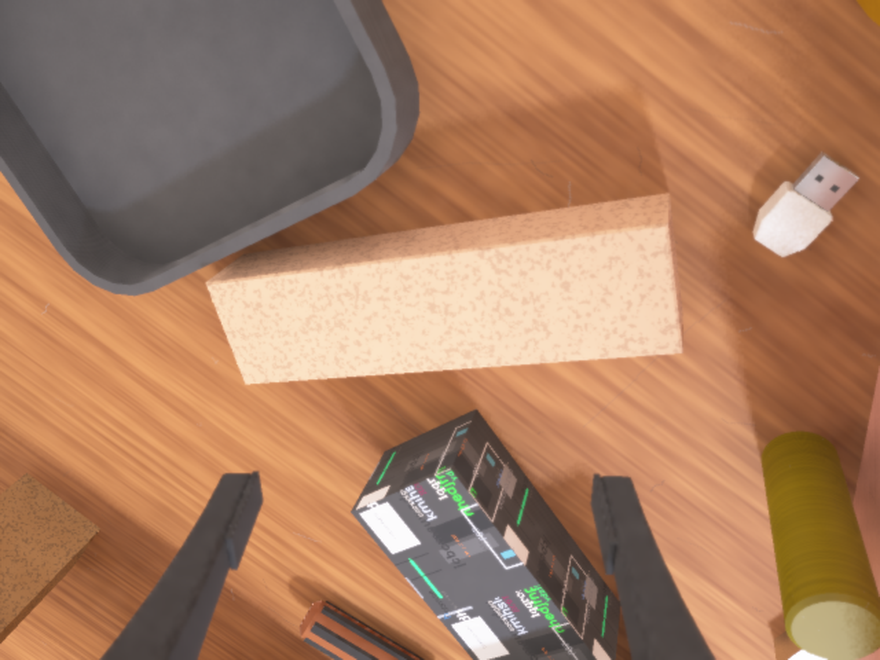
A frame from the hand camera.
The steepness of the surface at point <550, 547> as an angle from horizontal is 90 deg.
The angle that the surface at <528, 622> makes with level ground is 0 deg.
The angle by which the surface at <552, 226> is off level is 90 deg.
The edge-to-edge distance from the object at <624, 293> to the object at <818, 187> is 2.3 cm.
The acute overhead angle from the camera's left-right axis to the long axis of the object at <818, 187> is 61 deg.
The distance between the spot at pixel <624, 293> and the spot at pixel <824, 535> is 8.9 cm.
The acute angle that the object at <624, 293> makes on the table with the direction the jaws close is 13 deg.
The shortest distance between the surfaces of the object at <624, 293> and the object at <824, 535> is 5.7 cm.
